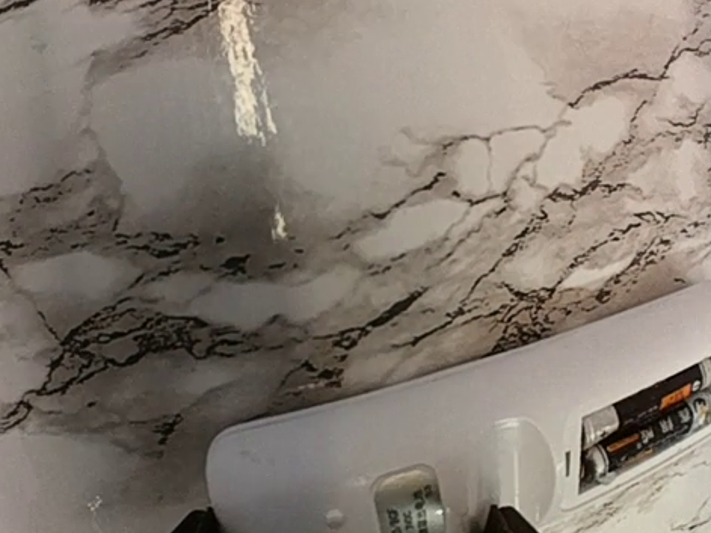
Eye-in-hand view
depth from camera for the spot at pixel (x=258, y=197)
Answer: 3.6 inches.
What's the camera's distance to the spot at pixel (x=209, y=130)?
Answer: 3.5 inches.
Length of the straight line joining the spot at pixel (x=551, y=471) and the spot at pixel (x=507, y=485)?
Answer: 0.4 inches.
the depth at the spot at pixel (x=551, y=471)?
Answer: 3.7 inches.
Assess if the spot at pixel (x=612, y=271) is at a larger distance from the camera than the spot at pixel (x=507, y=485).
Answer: Yes.
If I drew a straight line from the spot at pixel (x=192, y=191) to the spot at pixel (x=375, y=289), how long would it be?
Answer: 1.6 inches.
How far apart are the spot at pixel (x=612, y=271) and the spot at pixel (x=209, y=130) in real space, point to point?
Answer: 3.8 inches.
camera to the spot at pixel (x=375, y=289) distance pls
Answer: 3.9 inches.
